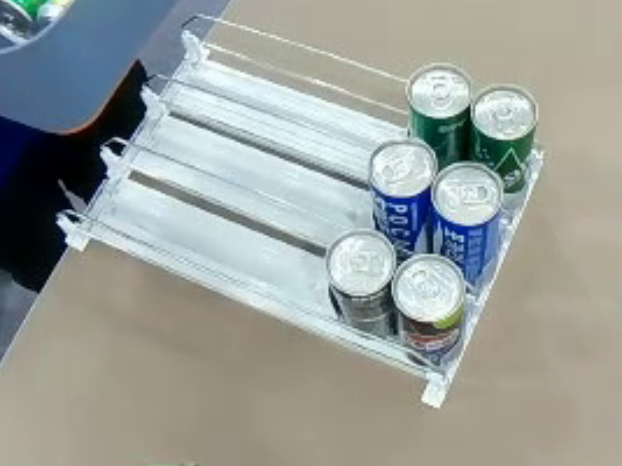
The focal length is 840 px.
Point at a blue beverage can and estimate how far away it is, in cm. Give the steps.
Pixel: (464, 194)
Edge pixels: (436, 226), (499, 226)
Span in pixels = 499 - 436 = 63 px
Physical span ≈ 4.5 cm
Depth = focal length · physical span / span in pixels = 840 · 4.5 / 63 = 60.0 cm
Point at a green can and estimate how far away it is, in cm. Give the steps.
Pixel: (506, 115)
Edge pixels: (474, 140), (532, 140)
Span in pixels = 532 - 474 = 58 px
Physical span ≈ 4.4 cm
Depth = focal length · physical span / span in pixels = 840 · 4.4 / 58 = 63.7 cm
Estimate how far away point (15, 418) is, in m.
0.667
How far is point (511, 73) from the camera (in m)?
0.820
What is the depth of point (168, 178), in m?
0.767
